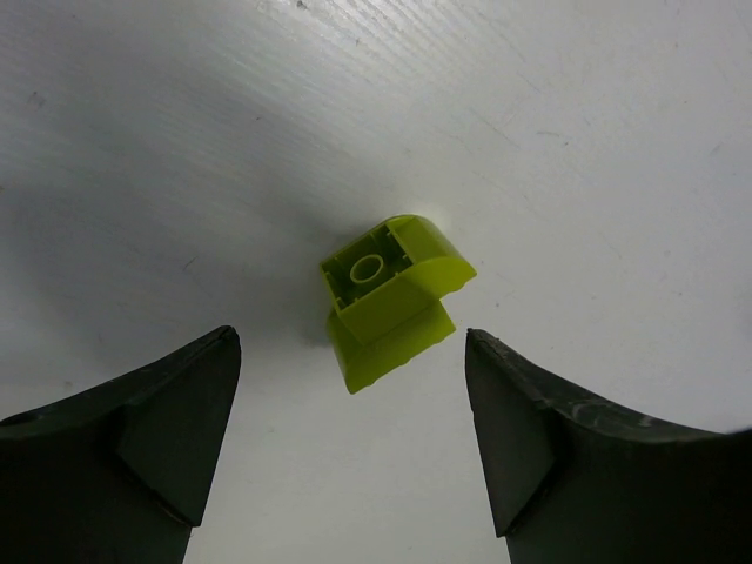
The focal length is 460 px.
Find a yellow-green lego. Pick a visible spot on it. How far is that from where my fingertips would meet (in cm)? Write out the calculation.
Where the fingertips would meet: at (350, 338), depth ≈ 14.9 cm
Yellow-green lego: at (388, 281), depth ≈ 15.4 cm
Forward = object depth - fingertip depth = 15.4 - 14.9 = 0.5 cm
Right of the fingertips ≈ 1.2 cm
Down from the fingertips ≈ -1.8 cm
Distance = sqrt(forward^2 + right^2 + down^2) = sqrt(0.5^2 + 1.2^2 + (-1.8)^2) = 2.2 cm
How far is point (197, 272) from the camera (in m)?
0.16
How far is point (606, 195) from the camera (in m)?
0.20
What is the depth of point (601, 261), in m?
0.23
